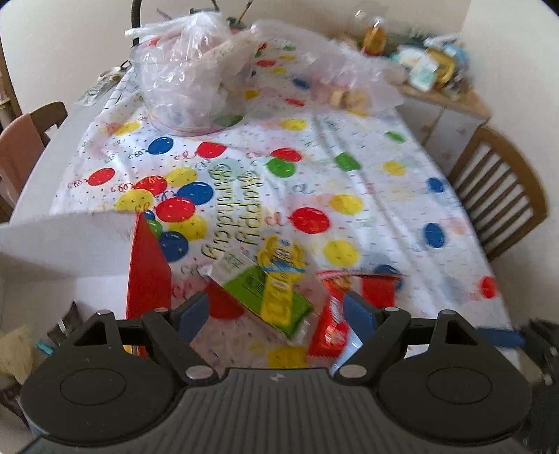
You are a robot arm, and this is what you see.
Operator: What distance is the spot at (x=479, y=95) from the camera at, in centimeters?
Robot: 73.6 centimeters.
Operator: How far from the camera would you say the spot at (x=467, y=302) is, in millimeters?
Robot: It's roughly 291 millimeters from the lens.
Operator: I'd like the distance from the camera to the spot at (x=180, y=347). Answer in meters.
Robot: The depth is 0.070 meters.
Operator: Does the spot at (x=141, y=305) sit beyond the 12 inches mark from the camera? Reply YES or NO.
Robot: NO
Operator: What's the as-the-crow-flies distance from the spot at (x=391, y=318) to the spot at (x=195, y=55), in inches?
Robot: They're about 15.8 inches apart.
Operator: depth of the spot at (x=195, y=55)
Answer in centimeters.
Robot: 30.9 centimeters or so.
